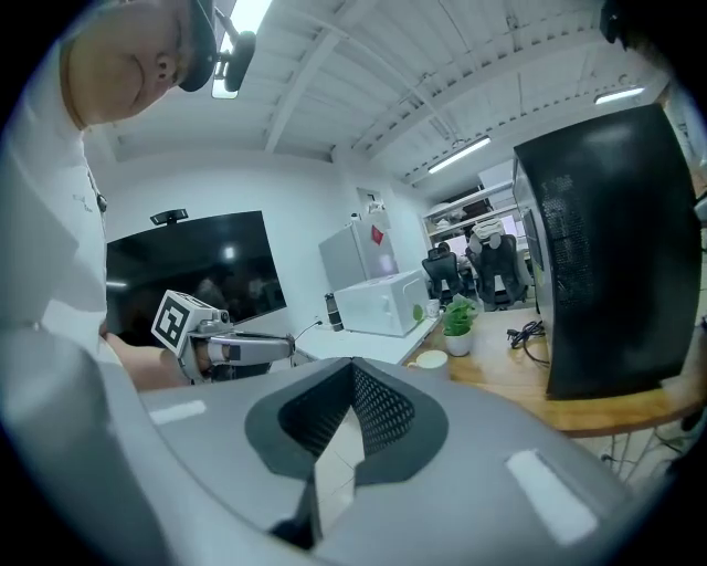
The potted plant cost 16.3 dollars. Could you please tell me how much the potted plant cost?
16.3 dollars

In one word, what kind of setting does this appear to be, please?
Office

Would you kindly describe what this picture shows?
A wide-angle view from a gripper shows a person in a cap beside a wooden desk with a potted plant and a large black case, with a wall screen, a white microwave and office chairs in the background.

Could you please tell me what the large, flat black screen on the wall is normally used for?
Displaying videos or images

The point at (453, 247) to the cup located at (432, 359), how far? Report lengths in m. Leave out the unit.
2.88

The cup located at (432, 359) is how far from the camera? Report lengths in m. Leave out the unit.
0.39

